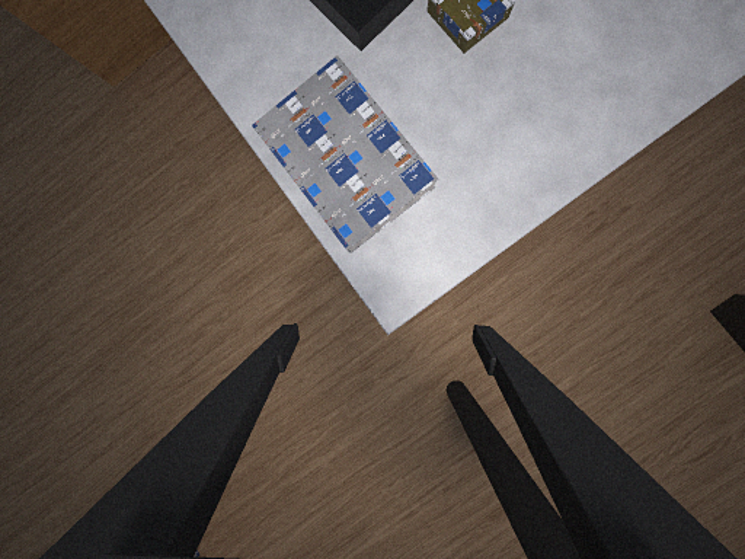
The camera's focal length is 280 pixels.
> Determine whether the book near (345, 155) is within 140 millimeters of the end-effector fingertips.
nope
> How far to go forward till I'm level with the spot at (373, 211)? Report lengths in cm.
26.3 centimeters
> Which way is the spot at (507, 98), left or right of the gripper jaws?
right
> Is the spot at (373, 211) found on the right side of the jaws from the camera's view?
nope
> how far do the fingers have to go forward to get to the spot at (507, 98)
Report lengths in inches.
14.2 inches
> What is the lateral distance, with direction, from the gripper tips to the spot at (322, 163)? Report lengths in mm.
left: 89 millimeters
